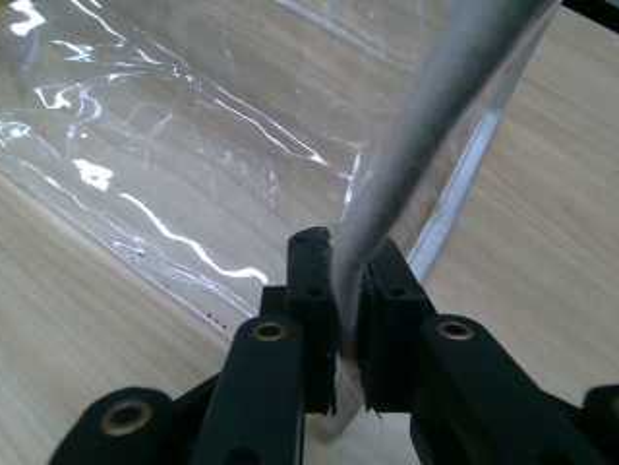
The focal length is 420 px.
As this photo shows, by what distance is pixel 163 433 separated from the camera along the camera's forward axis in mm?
53

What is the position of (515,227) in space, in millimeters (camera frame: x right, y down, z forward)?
(98, -2, 202)

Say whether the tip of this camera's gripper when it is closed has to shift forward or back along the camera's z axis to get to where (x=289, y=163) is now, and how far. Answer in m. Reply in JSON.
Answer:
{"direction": "forward", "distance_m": 0.083}

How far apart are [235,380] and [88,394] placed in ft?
0.30

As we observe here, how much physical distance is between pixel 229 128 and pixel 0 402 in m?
0.14

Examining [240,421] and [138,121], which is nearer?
[240,421]

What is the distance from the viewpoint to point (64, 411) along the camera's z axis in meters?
0.12

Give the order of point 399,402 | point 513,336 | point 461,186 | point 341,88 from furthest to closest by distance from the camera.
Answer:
point 341,88, point 461,186, point 513,336, point 399,402

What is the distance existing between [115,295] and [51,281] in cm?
2.2

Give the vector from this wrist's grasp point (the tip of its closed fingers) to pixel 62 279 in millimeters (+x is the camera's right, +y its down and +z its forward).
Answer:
(-91, 10, 29)

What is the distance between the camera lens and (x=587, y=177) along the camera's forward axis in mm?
233

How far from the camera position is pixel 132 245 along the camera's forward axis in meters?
0.16

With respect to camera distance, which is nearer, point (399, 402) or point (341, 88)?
point (399, 402)

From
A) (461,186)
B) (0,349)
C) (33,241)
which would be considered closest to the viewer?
(0,349)

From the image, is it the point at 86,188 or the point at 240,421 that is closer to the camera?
the point at 240,421

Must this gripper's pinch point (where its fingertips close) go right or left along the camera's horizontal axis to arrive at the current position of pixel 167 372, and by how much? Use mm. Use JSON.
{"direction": "left", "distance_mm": 52}

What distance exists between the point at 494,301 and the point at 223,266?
112 mm

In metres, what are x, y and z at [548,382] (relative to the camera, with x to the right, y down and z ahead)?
(0.091, 0.057, 0.160)

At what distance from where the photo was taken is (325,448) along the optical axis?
0.408ft

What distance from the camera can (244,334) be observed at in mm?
69

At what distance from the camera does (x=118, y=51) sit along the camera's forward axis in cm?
21.5

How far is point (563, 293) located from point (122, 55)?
241 millimetres

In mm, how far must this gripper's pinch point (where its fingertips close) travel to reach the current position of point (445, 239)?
94

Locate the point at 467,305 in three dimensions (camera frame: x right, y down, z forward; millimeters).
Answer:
(64, 30, 172)

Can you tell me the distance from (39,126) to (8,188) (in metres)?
0.04

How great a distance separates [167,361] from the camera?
5.29 inches

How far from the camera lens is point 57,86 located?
19.2 centimetres
